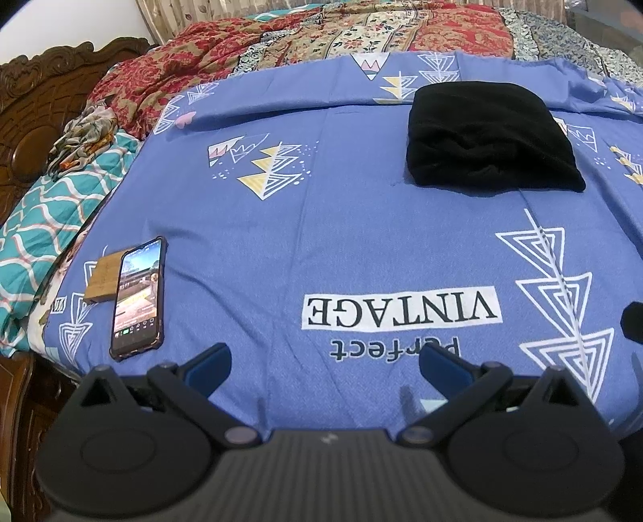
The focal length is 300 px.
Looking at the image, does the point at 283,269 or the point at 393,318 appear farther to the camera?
the point at 283,269

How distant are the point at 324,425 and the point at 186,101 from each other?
792mm

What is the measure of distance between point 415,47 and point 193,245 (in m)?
0.57

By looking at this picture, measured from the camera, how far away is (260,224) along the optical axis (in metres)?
0.33

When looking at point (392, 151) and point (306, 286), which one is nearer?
point (306, 286)

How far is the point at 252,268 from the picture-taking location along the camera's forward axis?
0.957ft

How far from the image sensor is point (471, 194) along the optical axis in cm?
29.7

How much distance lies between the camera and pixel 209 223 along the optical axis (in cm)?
34.5

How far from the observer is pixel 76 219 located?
464 millimetres

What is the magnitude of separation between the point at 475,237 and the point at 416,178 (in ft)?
0.33

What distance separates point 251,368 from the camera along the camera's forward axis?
228 mm

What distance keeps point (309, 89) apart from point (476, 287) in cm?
49.8

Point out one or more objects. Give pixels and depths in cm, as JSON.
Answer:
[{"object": "small wooden block", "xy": [101, 279], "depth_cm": 33.9}, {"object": "blue sheet", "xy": [321, 224], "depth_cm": 31.1}]

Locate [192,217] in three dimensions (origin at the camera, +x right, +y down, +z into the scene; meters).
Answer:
(-0.181, -0.077, 0.363)

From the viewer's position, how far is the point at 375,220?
0.987 feet

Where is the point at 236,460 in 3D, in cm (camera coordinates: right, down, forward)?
(-1.9, 3.8, 5.1)

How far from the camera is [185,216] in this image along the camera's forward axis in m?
0.37
